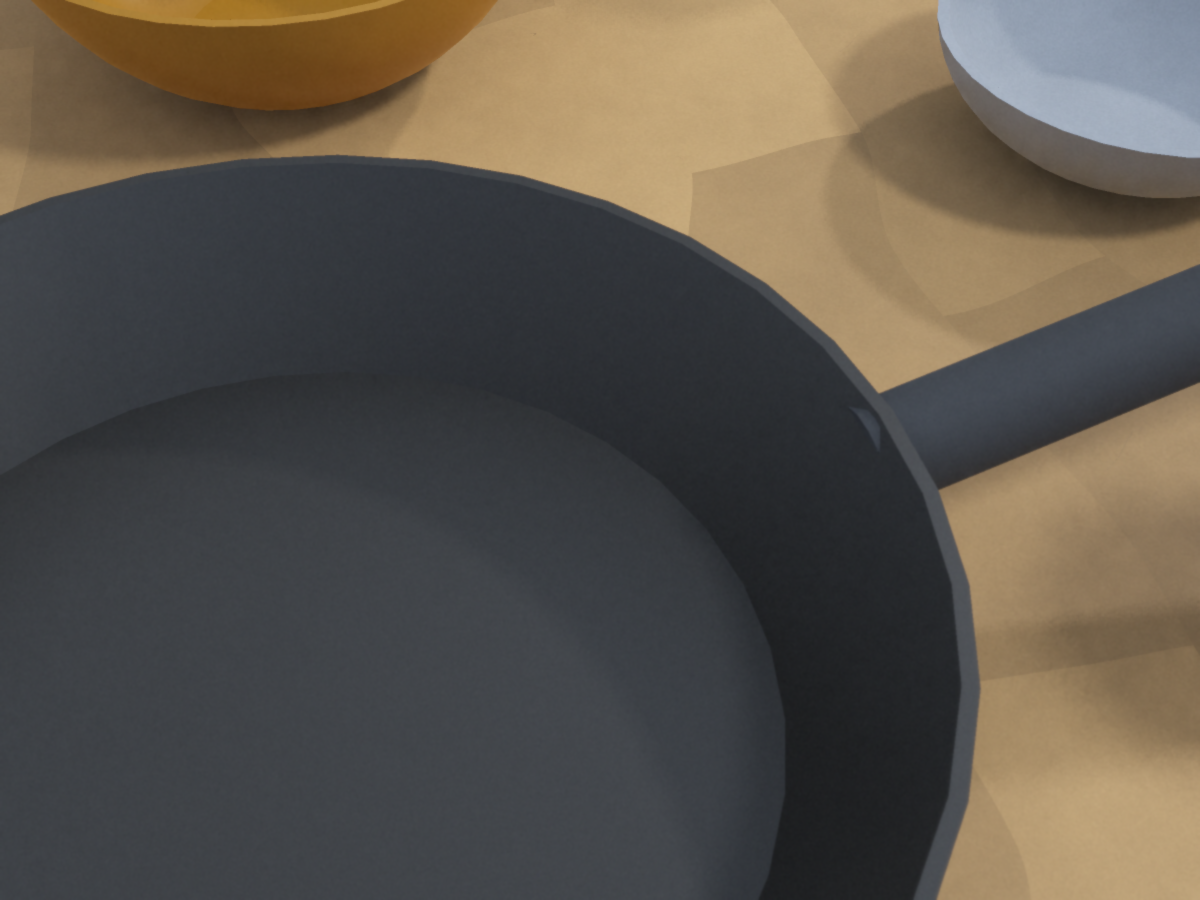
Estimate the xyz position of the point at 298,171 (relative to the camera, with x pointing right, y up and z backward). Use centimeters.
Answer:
(-6.7, 6.2, -32.9)

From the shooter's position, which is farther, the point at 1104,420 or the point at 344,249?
the point at 344,249

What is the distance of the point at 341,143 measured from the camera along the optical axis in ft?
1.35

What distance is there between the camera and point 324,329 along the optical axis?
1.114 feet

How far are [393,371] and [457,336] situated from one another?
1.8cm

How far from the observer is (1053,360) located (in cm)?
28.0

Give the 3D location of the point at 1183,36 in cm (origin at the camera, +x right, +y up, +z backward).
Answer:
(16.9, 12.0, -43.2)

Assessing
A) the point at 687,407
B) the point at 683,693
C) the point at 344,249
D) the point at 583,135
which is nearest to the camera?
the point at 683,693

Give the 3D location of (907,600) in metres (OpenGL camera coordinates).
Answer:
(0.054, -0.026, -0.259)

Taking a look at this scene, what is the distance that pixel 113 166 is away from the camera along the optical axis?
402mm

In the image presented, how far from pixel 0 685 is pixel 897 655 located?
0.17 meters

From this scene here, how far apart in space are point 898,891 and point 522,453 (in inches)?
5.51

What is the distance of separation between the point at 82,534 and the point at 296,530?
4.4 centimetres

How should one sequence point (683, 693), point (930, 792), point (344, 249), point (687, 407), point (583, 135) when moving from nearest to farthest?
point (930, 792)
point (683, 693)
point (687, 407)
point (344, 249)
point (583, 135)

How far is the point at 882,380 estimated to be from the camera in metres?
0.35

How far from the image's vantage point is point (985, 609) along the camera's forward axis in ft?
0.99

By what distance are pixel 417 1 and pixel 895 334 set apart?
0.469 feet

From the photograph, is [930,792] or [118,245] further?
[118,245]

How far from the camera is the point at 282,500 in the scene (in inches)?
12.44

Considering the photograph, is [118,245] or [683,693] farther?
[118,245]

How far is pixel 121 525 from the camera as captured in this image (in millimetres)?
311

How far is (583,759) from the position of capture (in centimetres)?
27.4

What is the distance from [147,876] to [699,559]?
0.12 meters
